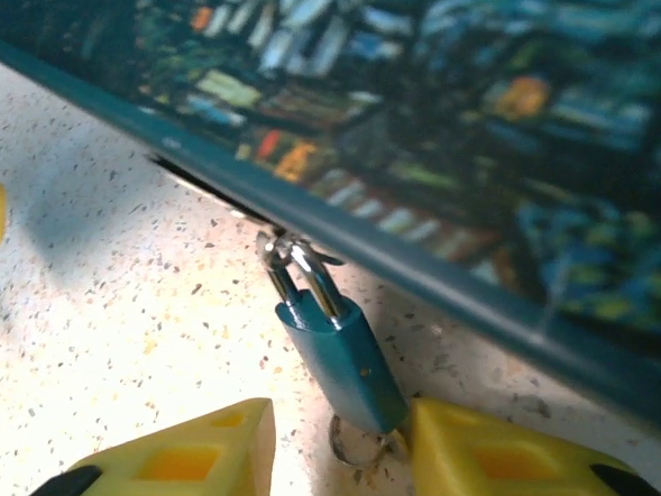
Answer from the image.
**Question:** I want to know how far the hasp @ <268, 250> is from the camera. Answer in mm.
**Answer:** 74 millimetres

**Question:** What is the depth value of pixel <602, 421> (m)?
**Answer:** 0.082 metres

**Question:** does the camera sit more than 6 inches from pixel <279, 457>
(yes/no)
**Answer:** no

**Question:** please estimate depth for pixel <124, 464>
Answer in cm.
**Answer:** 6.5 centimetres

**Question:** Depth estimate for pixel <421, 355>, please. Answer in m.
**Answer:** 0.101 metres

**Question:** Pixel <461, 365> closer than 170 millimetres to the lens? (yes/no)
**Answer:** yes

